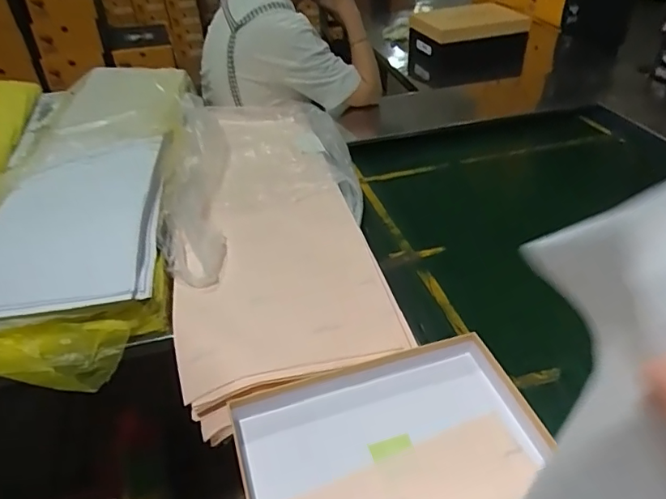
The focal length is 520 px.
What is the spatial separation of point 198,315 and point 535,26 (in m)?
2.04

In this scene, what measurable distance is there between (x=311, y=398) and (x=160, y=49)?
6.017 ft

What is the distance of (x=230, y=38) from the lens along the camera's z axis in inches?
51.75

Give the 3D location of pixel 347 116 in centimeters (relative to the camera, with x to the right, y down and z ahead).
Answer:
(4.1, -36.7, 142.1)

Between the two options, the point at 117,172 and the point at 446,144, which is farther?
the point at 446,144

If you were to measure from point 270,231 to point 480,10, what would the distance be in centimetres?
131.2

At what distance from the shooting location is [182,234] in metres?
0.89

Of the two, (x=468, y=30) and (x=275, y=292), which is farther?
(x=468, y=30)

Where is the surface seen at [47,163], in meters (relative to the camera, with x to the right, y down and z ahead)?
(-0.485, -0.147, 0.878)

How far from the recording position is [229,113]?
4.349 ft

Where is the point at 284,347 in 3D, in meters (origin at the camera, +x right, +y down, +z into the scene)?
(-0.064, 0.132, 0.690)

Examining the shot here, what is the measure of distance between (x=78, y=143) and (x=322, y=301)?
552mm

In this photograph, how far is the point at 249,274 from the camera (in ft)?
2.73

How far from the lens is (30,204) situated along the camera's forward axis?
39.30 inches

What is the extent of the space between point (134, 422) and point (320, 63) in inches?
44.52

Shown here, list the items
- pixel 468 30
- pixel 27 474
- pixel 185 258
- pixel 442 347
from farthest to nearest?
pixel 468 30 > pixel 27 474 > pixel 185 258 > pixel 442 347

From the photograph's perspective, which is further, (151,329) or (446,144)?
(446,144)

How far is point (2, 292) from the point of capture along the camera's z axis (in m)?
1.09

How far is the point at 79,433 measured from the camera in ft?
4.85

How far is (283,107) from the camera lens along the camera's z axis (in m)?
1.34

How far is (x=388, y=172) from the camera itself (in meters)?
1.21

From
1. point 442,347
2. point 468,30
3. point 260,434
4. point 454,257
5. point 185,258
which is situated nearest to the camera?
point 260,434

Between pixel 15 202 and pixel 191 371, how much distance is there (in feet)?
1.96
